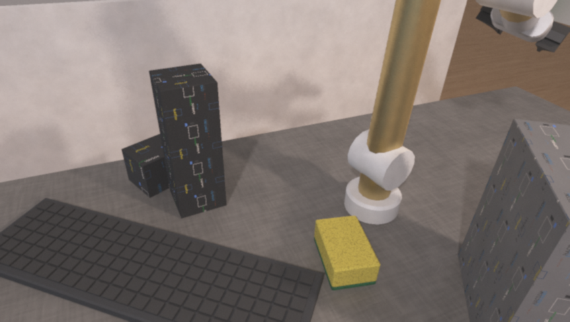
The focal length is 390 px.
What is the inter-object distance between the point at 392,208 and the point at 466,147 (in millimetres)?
302

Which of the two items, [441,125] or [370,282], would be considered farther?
[441,125]

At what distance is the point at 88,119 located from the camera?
2.925 feet

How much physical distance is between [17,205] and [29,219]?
0.07 m

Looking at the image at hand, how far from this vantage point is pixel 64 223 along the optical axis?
0.54 meters

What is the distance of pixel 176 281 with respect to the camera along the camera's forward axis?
46.8cm

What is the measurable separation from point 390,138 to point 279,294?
0.802 ft

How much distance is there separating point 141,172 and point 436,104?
0.69 meters

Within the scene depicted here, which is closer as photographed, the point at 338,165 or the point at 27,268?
the point at 27,268

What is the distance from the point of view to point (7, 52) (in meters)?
0.76

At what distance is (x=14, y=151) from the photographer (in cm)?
86.5

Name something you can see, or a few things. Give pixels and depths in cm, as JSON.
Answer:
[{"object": "box", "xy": [190, 136], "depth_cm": 51.4}, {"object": "keyboard", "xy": [149, 270], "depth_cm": 48.0}, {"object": "sponge", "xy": [345, 253], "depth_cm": 48.4}]

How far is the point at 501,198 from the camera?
415 millimetres

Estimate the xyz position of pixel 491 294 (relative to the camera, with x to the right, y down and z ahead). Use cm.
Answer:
(21.3, 13.8, 40.2)

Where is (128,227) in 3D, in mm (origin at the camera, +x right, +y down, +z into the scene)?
(-218, 93, 541)

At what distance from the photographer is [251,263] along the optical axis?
1.617 feet

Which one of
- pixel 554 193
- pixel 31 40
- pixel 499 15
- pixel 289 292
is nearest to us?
pixel 554 193

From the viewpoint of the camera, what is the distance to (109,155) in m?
0.96
